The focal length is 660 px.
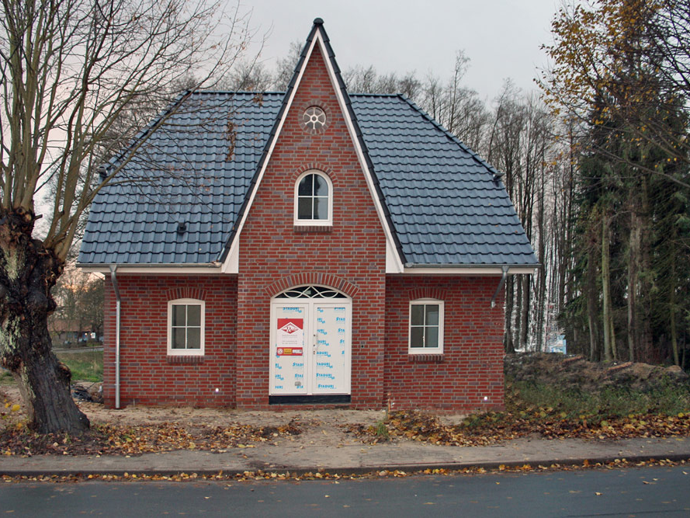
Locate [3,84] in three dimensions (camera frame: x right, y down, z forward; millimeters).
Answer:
(-5189, -2654, 9940)

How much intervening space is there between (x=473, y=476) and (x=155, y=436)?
499 cm

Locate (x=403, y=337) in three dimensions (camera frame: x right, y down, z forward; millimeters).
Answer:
(1254, 1668, 14136)

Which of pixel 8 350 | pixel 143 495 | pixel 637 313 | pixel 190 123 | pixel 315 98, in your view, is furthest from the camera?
pixel 637 313

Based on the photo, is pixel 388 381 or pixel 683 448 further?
pixel 388 381

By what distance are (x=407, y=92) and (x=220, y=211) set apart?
26.2 meters

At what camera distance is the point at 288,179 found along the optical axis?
1337 centimetres

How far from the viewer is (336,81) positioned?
13187mm

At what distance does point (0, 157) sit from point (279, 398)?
683 centimetres

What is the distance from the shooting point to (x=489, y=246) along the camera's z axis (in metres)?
14.2

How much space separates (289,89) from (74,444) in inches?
299

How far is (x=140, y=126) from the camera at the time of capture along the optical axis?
1127 centimetres

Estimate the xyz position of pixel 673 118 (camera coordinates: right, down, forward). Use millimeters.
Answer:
(7773, -3329, 15880)

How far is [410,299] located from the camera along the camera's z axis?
14202 millimetres

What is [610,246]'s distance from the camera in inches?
1133

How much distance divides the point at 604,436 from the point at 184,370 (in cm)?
809

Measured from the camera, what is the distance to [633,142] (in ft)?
72.4

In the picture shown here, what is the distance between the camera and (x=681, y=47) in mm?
13456

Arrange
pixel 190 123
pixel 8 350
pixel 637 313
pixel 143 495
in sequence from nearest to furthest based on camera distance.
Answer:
1. pixel 143 495
2. pixel 8 350
3. pixel 190 123
4. pixel 637 313

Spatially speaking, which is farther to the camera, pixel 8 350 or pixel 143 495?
pixel 8 350

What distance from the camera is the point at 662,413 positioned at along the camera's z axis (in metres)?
12.9

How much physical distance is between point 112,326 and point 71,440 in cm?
434

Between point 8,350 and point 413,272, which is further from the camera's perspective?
point 413,272
